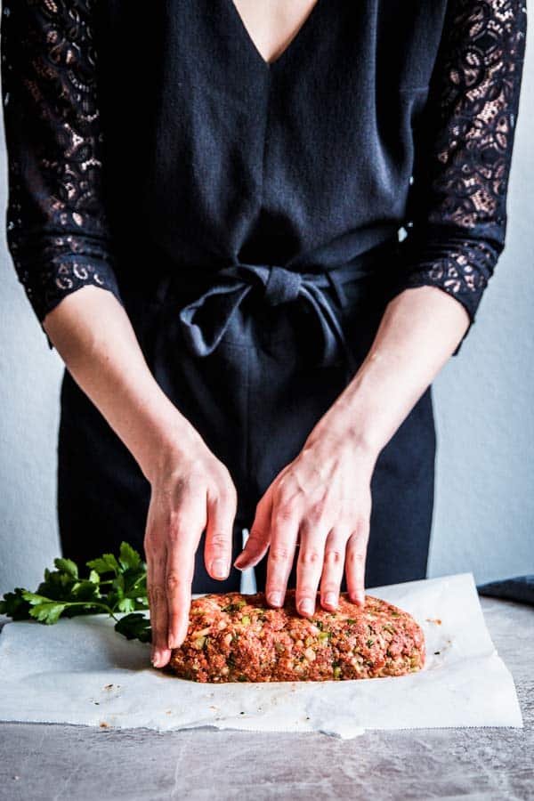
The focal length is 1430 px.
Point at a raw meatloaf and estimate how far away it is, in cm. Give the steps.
Position in the image: (295, 642)
Edge pixels: (174, 649), (424, 642)
Span in pixels = sqrt((424 - 174)**2 + (649 - 642)**2) = 250 px
Actual span ~ 21.5 cm
Distance = focal length * actual span / span in pixels = 1430 * 21.5 / 250 = 123.0 cm
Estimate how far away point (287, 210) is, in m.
1.387
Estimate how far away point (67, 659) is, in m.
1.272
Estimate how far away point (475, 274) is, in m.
1.393
